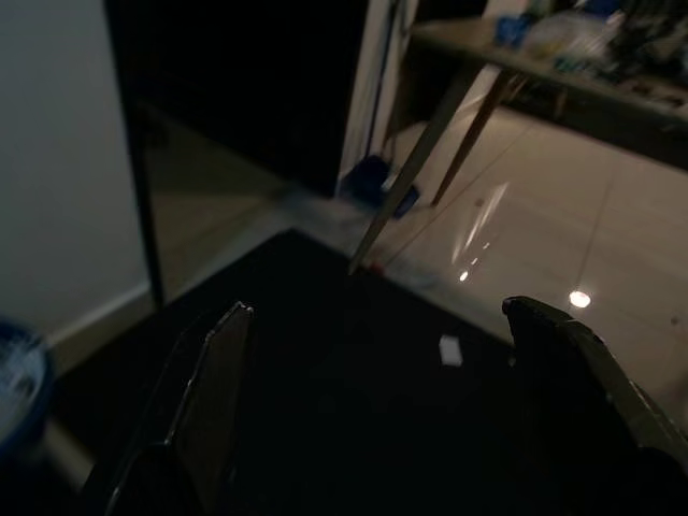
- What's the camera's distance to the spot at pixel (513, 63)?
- Close to 87.1 cm.
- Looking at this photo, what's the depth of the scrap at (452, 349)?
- 117.9 cm, roughly.
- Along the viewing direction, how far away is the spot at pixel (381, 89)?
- About 160.8 cm from the camera.
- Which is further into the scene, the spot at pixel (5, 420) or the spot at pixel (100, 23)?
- The spot at pixel (100, 23).
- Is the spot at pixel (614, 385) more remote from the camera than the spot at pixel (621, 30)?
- No.
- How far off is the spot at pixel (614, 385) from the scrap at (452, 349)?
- roughly 115.2 cm
